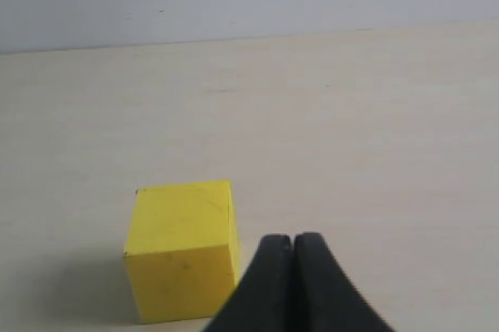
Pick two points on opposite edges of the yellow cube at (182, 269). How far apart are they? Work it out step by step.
Physical span ≈ 7.9 cm
Edges: (174, 183), (188, 318)
Span in the image = √((188 - 174)² + (318 - 183)²) = 136 px
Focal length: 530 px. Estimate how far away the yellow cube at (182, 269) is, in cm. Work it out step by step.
Depth = focal length × physical span / span in the image = 530 × 7.9 / 136 = 30.8 cm
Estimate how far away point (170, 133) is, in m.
0.483
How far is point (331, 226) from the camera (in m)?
0.368
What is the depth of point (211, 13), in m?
0.645
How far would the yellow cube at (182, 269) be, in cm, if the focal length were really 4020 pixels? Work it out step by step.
Depth = focal length × physical span / span in the image = 4020 × 7.9 / 136 = 233.5 cm
